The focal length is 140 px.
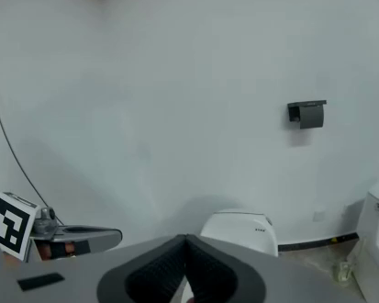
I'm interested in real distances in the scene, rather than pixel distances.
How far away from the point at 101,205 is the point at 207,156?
67.9 centimetres

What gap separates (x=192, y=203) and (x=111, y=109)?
87.1 cm

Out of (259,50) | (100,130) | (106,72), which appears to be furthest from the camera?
(106,72)

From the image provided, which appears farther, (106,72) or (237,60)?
(106,72)

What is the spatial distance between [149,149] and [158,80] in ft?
1.52

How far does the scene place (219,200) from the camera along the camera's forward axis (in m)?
0.90

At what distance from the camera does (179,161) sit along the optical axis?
3.019 ft

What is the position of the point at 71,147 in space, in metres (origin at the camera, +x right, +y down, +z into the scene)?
(-0.572, -0.034, 0.551)

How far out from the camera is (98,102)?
741mm

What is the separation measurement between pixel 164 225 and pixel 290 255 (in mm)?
1099

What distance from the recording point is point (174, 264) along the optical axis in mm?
79

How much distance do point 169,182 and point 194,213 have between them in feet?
1.00

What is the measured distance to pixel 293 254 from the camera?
0.77 metres

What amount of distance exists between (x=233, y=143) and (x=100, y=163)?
76.9 cm

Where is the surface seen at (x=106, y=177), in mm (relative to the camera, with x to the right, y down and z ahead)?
(-481, 143, 713)

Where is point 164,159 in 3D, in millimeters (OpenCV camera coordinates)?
(-172, 60, 954)

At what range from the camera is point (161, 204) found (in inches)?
41.89

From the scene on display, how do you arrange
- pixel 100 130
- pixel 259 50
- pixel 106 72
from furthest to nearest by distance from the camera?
pixel 106 72 → pixel 100 130 → pixel 259 50

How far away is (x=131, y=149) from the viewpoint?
0.98 m

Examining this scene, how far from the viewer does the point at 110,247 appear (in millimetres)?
156

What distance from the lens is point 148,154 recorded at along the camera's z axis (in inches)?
38.77

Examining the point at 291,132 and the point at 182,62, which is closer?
the point at 291,132

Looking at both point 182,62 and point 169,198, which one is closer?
point 182,62
